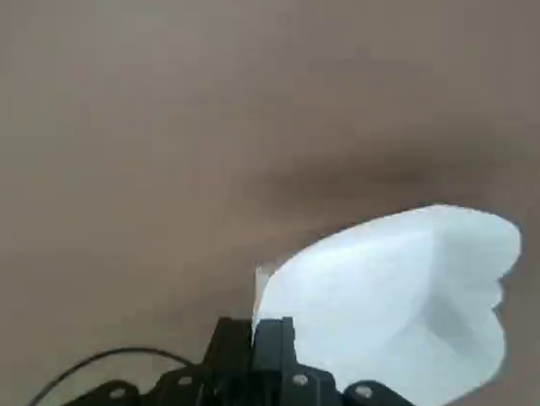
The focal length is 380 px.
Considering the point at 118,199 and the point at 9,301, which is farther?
the point at 9,301

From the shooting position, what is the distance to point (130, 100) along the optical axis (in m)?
0.213

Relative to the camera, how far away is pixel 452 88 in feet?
0.643

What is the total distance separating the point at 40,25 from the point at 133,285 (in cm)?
15.9

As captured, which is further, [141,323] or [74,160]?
[141,323]

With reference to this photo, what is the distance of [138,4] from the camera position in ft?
0.649

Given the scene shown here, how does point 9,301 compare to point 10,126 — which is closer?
point 10,126

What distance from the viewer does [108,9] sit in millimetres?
200

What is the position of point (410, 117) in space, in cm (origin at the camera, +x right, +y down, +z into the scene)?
(7.6, -4.6, 20.3)

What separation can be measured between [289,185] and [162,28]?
0.107 metres

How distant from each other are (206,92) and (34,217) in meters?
0.139

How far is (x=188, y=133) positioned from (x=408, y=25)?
0.421 feet

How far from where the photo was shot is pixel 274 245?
234 millimetres

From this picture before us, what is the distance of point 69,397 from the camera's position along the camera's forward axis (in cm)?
29.2

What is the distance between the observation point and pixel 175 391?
96mm

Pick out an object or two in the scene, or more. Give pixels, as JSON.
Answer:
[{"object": "white box", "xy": [404, 292]}]

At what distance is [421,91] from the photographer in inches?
7.79

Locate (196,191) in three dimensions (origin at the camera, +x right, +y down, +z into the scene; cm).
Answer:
(-4.4, -0.7, 22.7)
